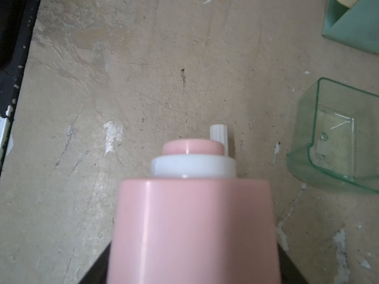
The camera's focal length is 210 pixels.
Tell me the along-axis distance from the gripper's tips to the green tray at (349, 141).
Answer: 72 millimeters
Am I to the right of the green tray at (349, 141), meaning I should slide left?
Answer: No
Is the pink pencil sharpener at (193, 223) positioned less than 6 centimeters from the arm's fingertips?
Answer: Yes
